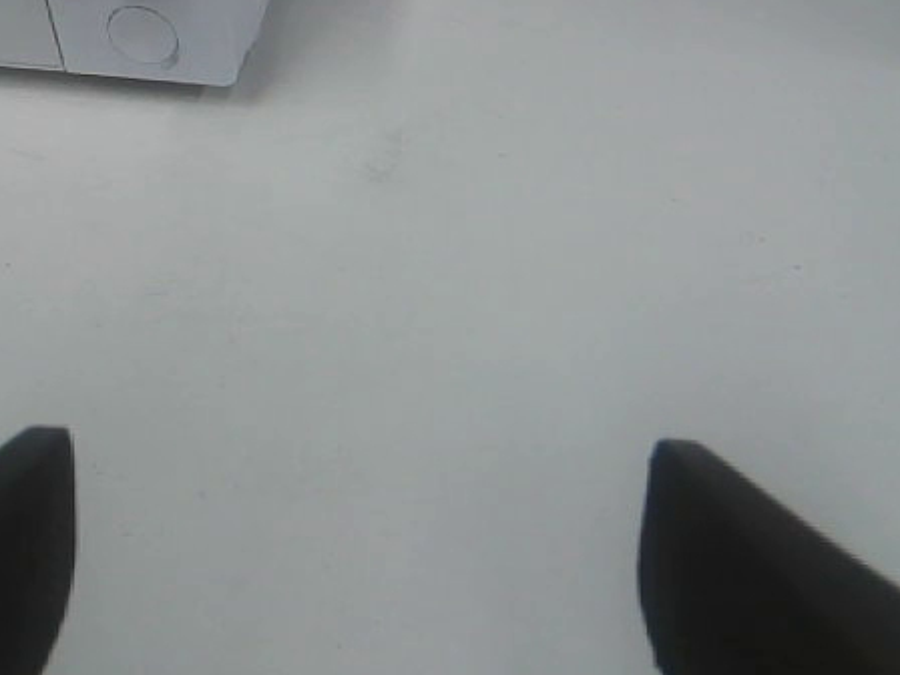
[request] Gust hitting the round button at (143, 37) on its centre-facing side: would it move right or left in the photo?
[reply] left
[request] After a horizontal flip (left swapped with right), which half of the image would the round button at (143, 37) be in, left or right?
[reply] right
